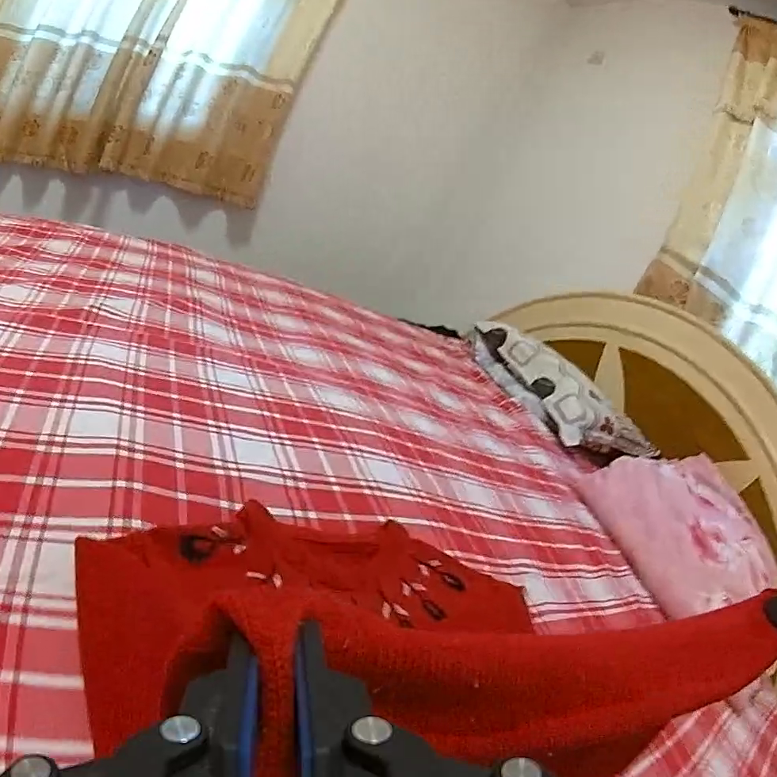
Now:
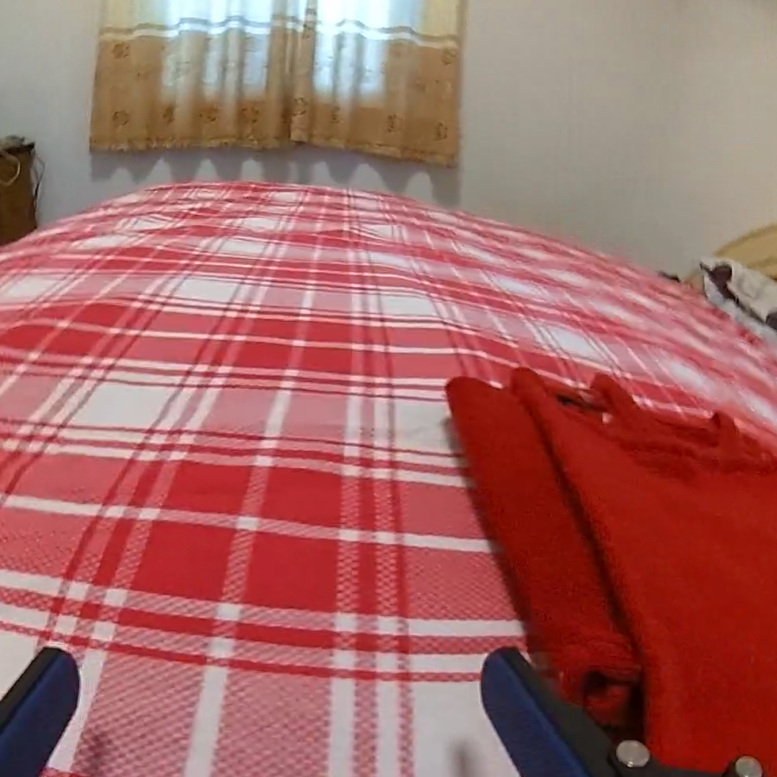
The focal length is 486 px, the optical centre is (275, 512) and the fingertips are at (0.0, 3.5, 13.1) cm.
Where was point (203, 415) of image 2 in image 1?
out of view
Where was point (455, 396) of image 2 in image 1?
[80, 554]
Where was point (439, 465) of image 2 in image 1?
[63, 608]
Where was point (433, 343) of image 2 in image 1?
[96, 474]
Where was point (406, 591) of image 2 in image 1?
[13, 717]
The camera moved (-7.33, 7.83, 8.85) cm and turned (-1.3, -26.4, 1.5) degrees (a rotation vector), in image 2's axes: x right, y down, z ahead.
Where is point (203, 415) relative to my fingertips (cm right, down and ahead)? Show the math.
Same point in image 1: out of view, so can't triangulate
Estimated depth ~ 24.1 cm
Right of the camera = (x - centre x) * depth / focal length = (203 - 275) * 24.1 / 486 = -3.6 cm
Down from the camera = (y - centre y) * depth / focal length = (415 - 512) * 24.1 / 486 = -4.8 cm
Offset = (right, down, depth) - fingertips = (-3.6, -4.8, 24.1) - (0.0, 3.5, 13.1) = (-3.6, -8.3, 11.0) cm
Would the fingertips close on that exact spot? no
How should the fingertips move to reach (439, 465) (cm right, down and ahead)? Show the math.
Same point in image 1: (63, 608)
Lens distortion: too large to triangulate
Estimated depth ~ 22.3 cm
Right of the camera ~ 7.9 cm
Down from the camera ~ -2.3 cm
Offset = (right, down, depth) - fingertips = (7.9, -2.3, 22.3) - (0.0, 3.5, 13.1) = (7.9, -5.8, 9.2) cm
Would the fingertips close on that exact spot? no
